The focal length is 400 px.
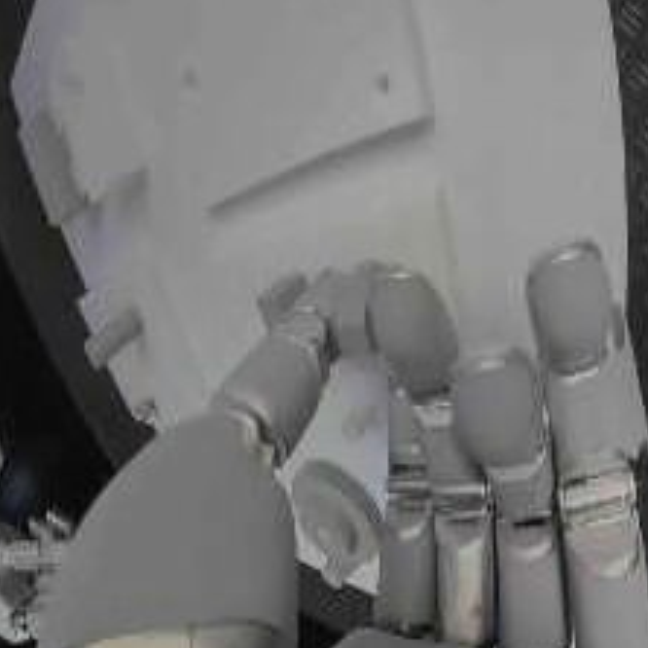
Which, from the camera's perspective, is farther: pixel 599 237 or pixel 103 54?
pixel 103 54

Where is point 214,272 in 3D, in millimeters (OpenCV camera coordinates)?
(-52, -20, 188)

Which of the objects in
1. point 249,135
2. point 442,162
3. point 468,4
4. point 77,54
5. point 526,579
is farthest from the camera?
point 77,54

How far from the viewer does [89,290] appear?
0.328 metres

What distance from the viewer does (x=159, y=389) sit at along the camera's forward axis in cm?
28.0

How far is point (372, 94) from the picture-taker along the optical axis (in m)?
0.109

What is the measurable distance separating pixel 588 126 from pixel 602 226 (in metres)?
0.023

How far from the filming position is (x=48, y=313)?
464 mm

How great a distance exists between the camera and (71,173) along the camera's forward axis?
22.9cm

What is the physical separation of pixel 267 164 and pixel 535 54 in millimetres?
92

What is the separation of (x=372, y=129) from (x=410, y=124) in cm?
1.2

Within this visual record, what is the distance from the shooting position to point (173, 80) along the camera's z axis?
0.503ft

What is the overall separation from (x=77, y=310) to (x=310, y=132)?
0.362m

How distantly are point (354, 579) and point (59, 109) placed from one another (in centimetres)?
32.2

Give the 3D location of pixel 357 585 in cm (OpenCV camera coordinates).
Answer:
(2.3, 15.4, 26.3)

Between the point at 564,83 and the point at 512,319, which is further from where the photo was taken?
the point at 512,319

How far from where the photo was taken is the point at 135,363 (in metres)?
0.286

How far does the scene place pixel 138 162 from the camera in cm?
19.5

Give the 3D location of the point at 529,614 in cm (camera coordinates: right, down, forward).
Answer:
(4.5, 5.0, 6.9)

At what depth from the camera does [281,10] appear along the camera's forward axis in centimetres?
11.4

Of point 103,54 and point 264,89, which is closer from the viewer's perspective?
point 264,89

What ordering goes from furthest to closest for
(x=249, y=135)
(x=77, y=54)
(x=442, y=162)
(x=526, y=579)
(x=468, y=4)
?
1. (x=77, y=54)
2. (x=249, y=135)
3. (x=442, y=162)
4. (x=468, y=4)
5. (x=526, y=579)

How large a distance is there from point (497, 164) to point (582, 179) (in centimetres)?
2.4
